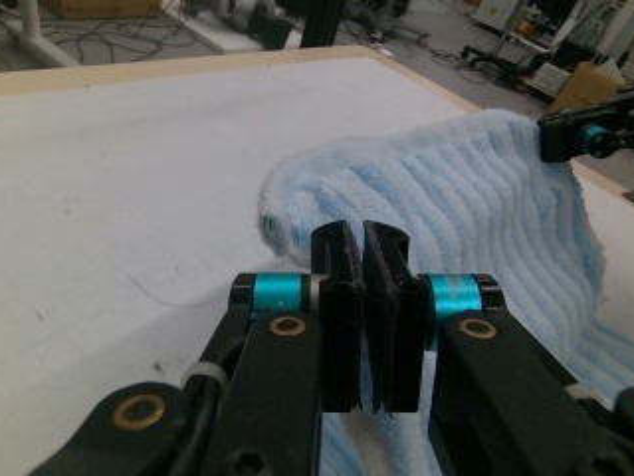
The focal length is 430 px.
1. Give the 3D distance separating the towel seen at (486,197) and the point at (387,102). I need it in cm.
Roughly 31.7cm in a straight line.
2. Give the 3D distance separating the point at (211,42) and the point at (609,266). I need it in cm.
Roughly 214.0cm in a straight line.
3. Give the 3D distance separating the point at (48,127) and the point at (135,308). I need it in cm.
Roughly 16.7cm in a straight line.
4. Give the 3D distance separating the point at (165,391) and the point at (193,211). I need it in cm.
Roughly 22.0cm in a straight line.
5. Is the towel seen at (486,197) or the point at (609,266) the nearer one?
That would be the towel seen at (486,197).
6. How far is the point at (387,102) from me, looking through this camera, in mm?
Roughly 499mm.
